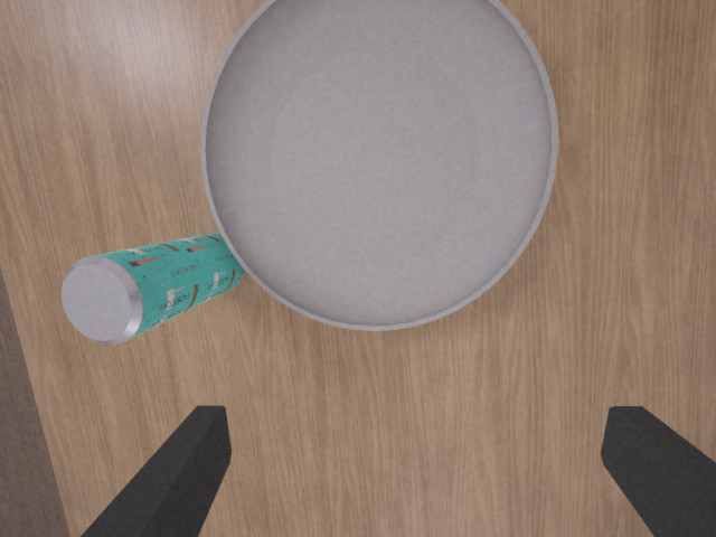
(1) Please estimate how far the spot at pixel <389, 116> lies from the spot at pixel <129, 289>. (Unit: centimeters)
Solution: 21
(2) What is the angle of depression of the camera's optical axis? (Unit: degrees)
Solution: 75
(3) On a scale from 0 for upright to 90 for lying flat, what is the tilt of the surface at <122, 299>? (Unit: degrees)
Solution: 89
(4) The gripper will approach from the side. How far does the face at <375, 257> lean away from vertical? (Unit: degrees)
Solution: 90
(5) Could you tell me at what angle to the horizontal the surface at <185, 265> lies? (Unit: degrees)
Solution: 90
